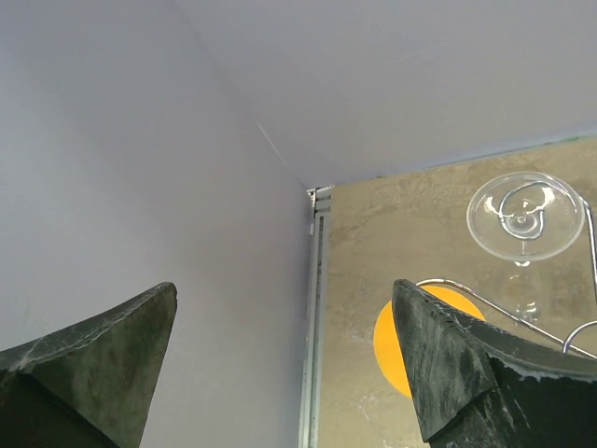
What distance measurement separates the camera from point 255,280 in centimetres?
56.7

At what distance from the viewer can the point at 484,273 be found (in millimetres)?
568

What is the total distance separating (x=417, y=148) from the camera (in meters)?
0.683

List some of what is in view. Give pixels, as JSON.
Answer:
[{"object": "clear glass hanging foot-up", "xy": [524, 217]}]

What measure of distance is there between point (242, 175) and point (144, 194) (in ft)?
0.700

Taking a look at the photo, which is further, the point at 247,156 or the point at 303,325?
the point at 303,325

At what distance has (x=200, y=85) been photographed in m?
0.505

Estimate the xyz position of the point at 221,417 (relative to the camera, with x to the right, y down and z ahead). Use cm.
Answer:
(-10.1, 23.5, 44.5)

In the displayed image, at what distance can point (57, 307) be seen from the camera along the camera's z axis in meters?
0.285

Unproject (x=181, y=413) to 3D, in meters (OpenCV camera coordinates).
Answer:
(-0.131, 0.201, 0.387)

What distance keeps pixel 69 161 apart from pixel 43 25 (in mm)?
116

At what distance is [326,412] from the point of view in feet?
1.866

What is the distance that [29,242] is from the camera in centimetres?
27.3

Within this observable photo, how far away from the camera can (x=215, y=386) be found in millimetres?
444

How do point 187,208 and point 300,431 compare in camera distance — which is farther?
point 300,431

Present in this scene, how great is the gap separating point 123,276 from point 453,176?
0.576m

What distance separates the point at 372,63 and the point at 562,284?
0.424m

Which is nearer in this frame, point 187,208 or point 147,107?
point 147,107
